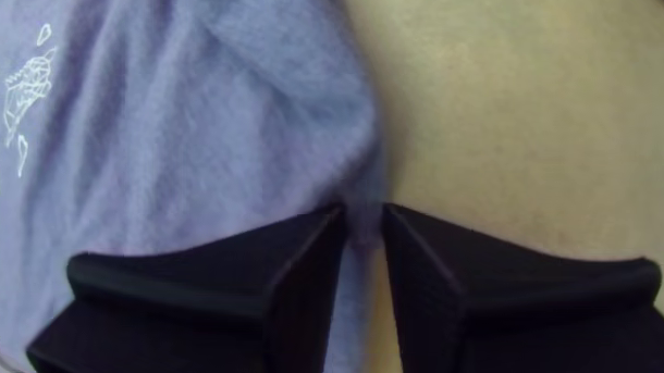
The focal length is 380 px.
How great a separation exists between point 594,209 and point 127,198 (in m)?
0.175

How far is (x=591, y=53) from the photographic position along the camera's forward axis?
4.48 inches

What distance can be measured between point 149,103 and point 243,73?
41mm

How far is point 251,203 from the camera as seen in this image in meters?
0.124

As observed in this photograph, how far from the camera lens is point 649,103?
0.357 feet

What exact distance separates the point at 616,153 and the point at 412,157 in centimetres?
8.1

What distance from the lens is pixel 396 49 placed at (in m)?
0.125

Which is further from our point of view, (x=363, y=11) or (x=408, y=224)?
(x=363, y=11)

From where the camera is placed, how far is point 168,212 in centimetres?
12.9

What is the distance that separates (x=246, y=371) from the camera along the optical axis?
37 millimetres

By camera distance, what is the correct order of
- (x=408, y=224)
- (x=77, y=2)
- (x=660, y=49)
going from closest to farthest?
(x=408, y=224), (x=660, y=49), (x=77, y=2)

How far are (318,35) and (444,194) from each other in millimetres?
66

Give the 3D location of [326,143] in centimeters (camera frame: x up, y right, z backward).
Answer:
(1.4, -0.2, -11.8)

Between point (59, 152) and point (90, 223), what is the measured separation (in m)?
0.037

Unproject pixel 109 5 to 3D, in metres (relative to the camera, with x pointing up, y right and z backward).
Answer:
(0.076, -0.106, -0.135)

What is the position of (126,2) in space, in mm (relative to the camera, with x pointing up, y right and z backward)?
(74, -92, -131)

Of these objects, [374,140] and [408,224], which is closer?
[408,224]

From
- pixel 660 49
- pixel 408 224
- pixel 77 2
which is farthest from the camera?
pixel 77 2

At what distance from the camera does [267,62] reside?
116mm

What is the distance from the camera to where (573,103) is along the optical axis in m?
0.115

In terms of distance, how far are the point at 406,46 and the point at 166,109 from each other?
92 millimetres

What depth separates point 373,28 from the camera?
5.01 inches
